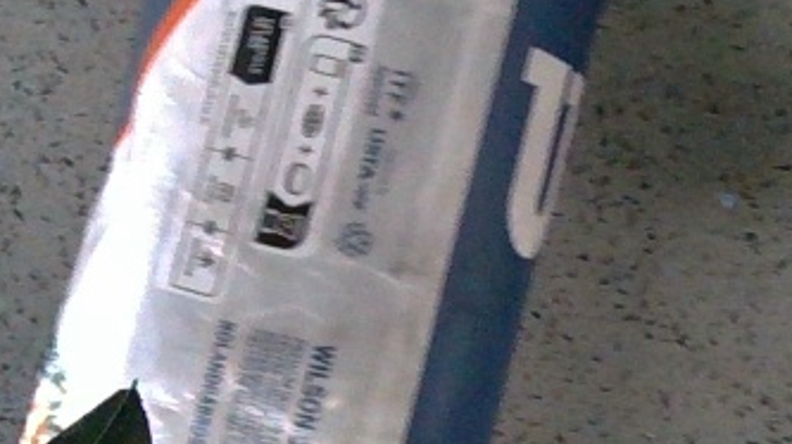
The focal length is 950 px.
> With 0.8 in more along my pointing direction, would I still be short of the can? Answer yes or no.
yes
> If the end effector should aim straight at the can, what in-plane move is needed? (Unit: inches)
left by 1.0, up by 0.2
